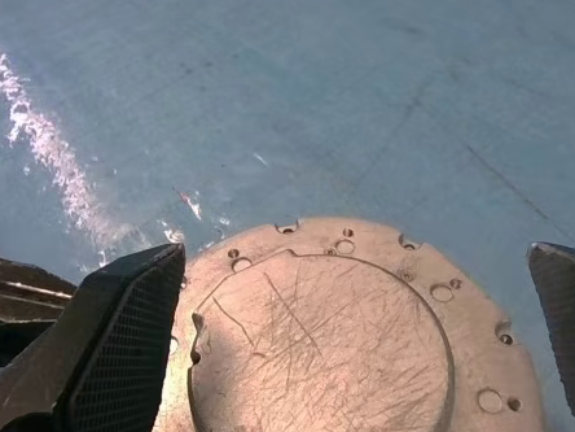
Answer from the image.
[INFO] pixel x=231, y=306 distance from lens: 0.118 m
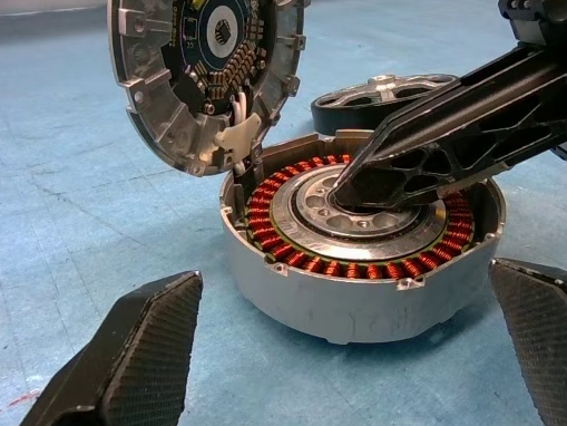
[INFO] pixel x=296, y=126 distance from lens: 0.273 m
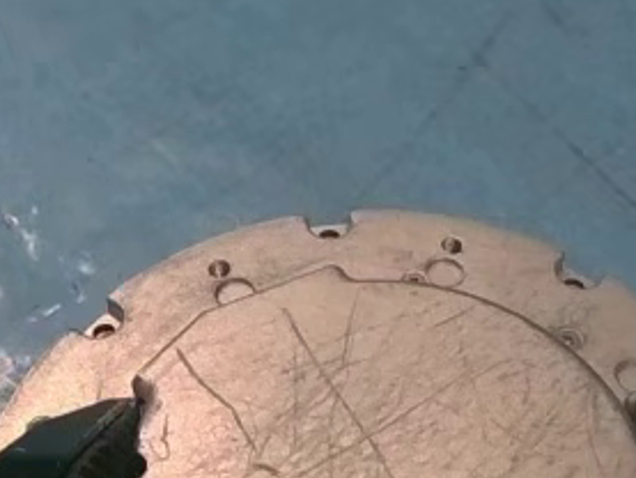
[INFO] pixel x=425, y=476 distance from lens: 0.093 m
